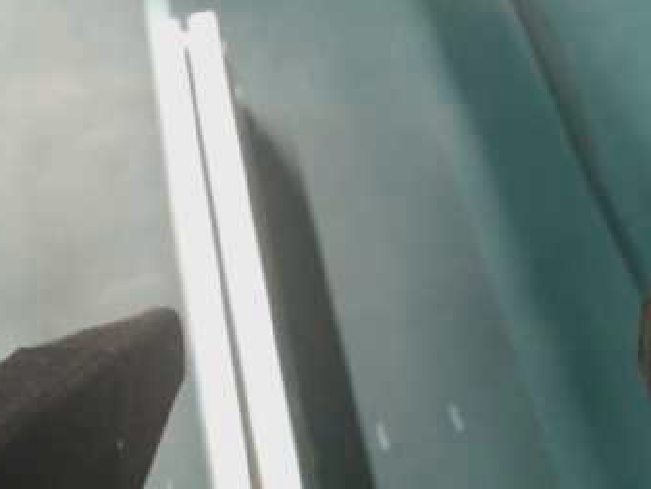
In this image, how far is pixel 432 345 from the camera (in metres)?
0.510

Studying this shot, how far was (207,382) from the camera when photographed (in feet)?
1.605

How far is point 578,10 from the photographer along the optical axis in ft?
2.050

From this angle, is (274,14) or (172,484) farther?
(274,14)

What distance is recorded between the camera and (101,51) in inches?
26.38

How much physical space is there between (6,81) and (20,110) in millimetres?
26

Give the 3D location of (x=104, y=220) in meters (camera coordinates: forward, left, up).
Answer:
(0.589, 0.103, 0.011)

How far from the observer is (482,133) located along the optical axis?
58.1cm

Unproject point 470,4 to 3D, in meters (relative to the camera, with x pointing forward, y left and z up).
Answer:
(0.641, -0.074, 0.122)

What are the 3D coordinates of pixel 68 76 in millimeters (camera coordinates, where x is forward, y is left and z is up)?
(661, 133, 87)

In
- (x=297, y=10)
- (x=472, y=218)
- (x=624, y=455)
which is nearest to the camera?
(x=624, y=455)

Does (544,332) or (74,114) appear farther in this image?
(74,114)

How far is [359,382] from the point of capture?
505 mm

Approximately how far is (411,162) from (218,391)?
156mm

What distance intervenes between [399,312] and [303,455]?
0.083 metres

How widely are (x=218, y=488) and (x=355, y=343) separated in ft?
0.296

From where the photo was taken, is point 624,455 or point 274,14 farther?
point 274,14

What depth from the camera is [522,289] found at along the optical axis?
0.520 m

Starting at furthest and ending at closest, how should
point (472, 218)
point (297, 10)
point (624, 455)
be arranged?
1. point (297, 10)
2. point (472, 218)
3. point (624, 455)

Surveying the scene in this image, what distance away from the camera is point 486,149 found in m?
0.574

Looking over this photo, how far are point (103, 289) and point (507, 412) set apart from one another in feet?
0.631

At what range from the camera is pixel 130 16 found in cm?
68.4

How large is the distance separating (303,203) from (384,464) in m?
0.144
